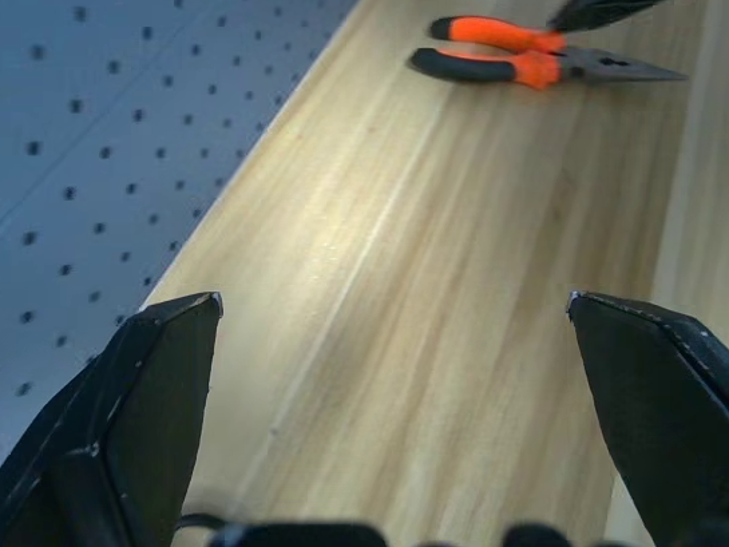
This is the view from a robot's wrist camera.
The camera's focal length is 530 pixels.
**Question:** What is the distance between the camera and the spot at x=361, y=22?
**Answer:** 367 mm

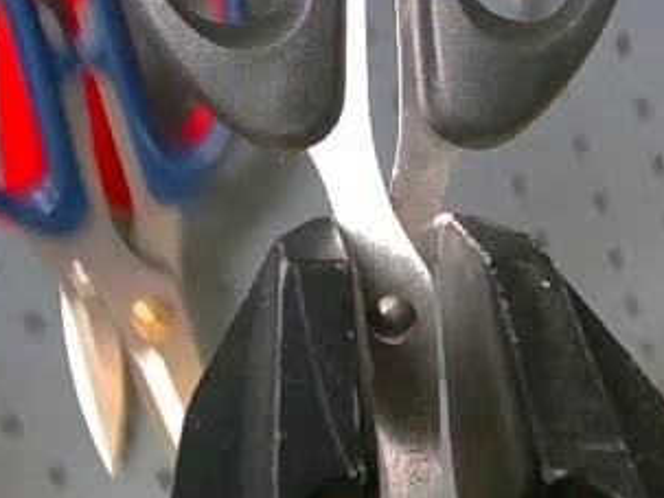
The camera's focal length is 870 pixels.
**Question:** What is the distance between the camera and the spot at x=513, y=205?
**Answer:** 276 mm

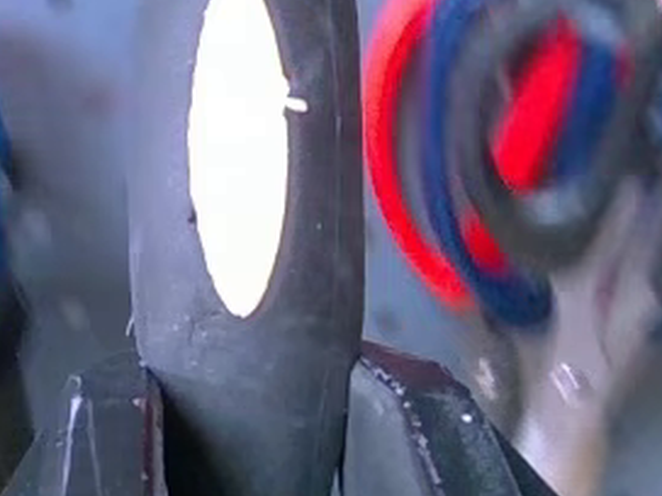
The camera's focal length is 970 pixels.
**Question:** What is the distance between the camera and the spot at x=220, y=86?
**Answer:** 94 mm

